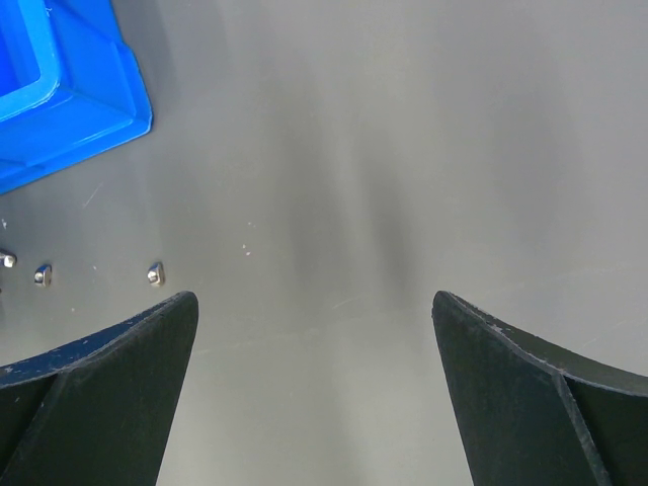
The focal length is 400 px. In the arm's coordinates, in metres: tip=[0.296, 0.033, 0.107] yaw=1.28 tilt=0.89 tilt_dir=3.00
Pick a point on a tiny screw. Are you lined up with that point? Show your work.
Tiny screw: pixel (44, 273)
Going straight down, the gripper lands at: (344, 280)
Offset right in the picture ~ -0.210 m
Offset up in the picture ~ 0.001 m
Picture right, in the arm's axes = (cos(yaw), sin(yaw)) = (cos(1.28), sin(1.28)) = (0.287, 0.958)
Picture up, in the arm's axes = (-sin(yaw), cos(yaw)) = (-0.958, 0.287)
Move = offset right * picture right + offset up * picture up = -0.210 * (0.287, 0.958) + 0.001 * (-0.958, 0.287) = (-0.061, -0.201) m
New position = tip + move = (0.296, 0.033) + (-0.061, -0.201) = (0.235, -0.168) m
Length of the move = sqrt((-0.061)**2 + (-0.201)**2) = 0.210 m
Lined up (within 0.02 m)? 0.210 >= 0.02, so no
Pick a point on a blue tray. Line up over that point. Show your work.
Blue tray: pixel (73, 93)
Going straight down, the gripper lands at: (344, 280)
Offset right in the picture ~ -0.124 m
Offset up in the picture ~ 0.094 m
Picture right, in the arm's axes = (cos(yaw), sin(yaw)) = (cos(1.28), sin(1.28)) = (0.287, 0.958)
Picture up, in the arm's axes = (-sin(yaw), cos(yaw)) = (-0.958, 0.287)
Move = offset right * picture right + offset up * picture up = -0.124 * (0.287, 0.958) + 0.094 * (-0.958, 0.287) = (-0.126, -0.092) m
New position = tip + move = (0.296, 0.033) + (-0.126, -0.092) = (0.170, -0.059) m
Length of the move = sqrt((-0.126)**2 + (-0.092)**2) = 0.156 m
Lined up before moving (within 0.02 m)? 0.156 >= 0.02, so no
